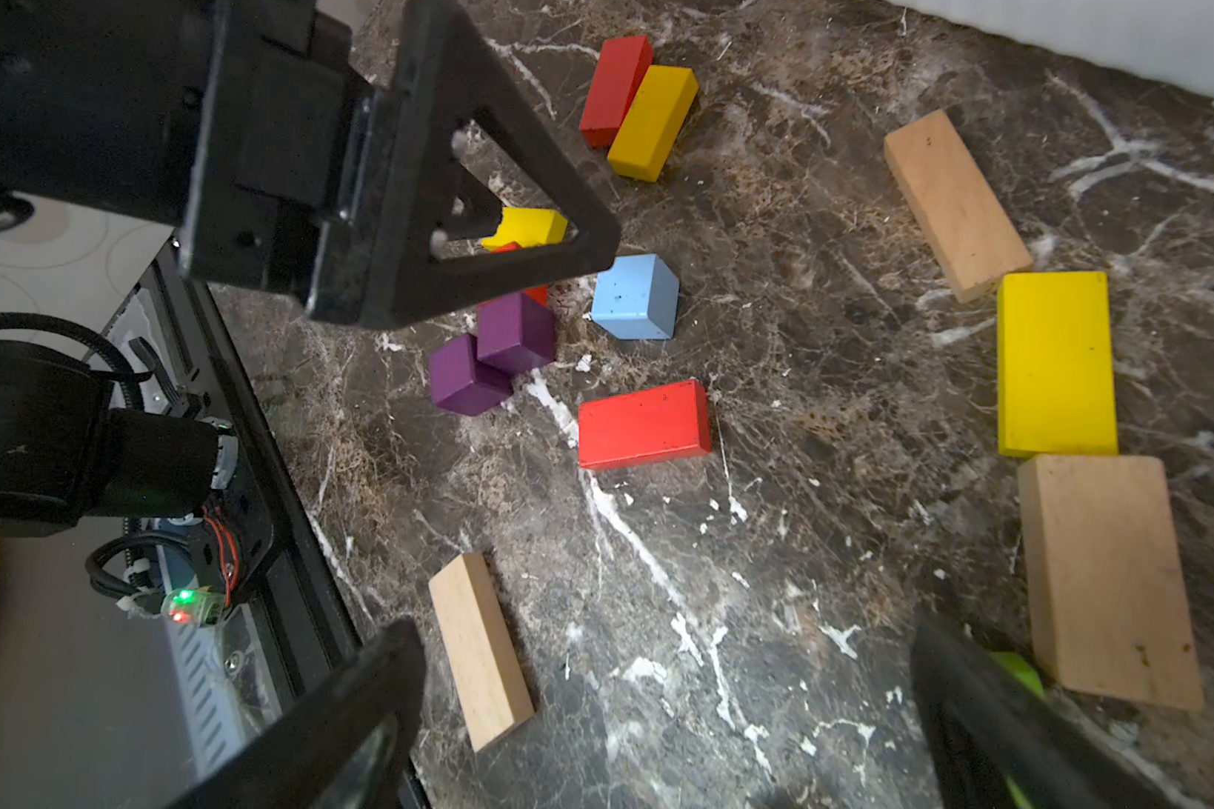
Input: After turning this image a quarter turn clockwise, is the yellow bar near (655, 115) above or below the block near (1109, 616)?
Output: above
Input: In a copy of this image mirrored top-to-bottom, is the yellow bar to the right or left of the block near (1109, 616)?
Output: left
